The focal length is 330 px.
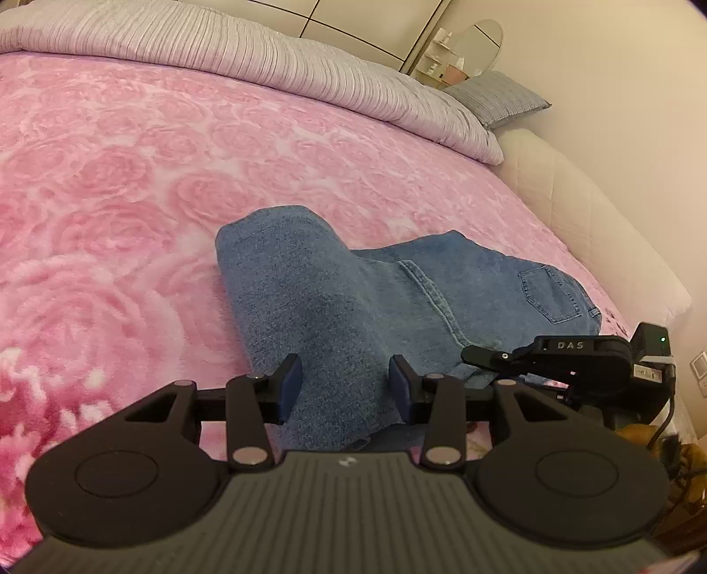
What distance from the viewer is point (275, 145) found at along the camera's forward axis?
1.656ft

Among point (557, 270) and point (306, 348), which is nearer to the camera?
point (306, 348)

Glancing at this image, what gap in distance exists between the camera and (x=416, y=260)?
382 millimetres

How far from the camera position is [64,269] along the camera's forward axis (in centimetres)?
17.6

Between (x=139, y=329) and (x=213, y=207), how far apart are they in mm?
173

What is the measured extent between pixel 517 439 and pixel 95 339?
0.711 ft

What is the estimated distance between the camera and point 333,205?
439 millimetres

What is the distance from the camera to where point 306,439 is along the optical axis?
13.8cm

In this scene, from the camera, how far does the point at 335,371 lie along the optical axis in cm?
15.7

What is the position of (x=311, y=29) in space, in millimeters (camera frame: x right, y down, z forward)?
(-234, -1611, 1657)

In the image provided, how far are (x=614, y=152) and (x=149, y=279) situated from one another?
5.139 feet

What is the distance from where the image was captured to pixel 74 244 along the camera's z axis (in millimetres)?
195

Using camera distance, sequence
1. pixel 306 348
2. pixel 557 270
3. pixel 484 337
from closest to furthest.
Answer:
1. pixel 306 348
2. pixel 484 337
3. pixel 557 270

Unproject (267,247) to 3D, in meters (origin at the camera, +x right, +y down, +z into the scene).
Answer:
(-0.052, -0.021, 0.208)

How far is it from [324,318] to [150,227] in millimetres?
193

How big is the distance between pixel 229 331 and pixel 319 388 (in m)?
0.095

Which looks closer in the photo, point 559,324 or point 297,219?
point 297,219

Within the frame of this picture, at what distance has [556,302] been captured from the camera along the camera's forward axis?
0.485 m

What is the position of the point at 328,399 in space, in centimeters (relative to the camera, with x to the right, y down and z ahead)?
(-0.9, 5.6, 14.9)

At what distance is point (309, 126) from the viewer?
64.6 centimetres

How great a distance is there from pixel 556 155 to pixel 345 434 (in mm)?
1416

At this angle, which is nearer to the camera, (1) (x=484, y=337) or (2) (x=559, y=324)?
(1) (x=484, y=337)

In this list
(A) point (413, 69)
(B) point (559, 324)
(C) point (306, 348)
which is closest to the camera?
(C) point (306, 348)
